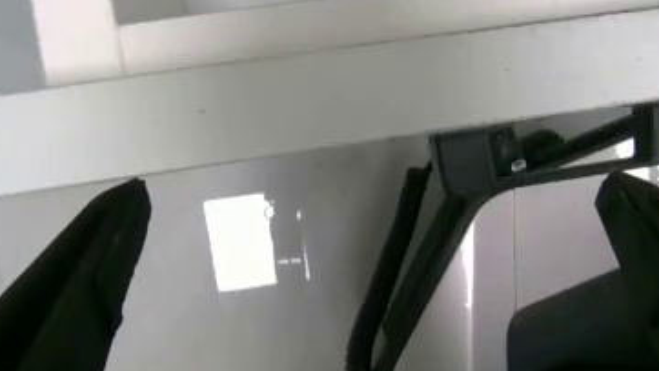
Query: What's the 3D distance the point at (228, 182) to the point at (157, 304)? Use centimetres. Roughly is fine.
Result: 14
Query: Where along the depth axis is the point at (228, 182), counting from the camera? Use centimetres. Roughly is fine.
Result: 59
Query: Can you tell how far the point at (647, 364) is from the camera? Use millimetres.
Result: 445
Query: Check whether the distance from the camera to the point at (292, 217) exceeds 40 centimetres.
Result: yes
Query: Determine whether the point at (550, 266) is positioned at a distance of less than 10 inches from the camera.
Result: no
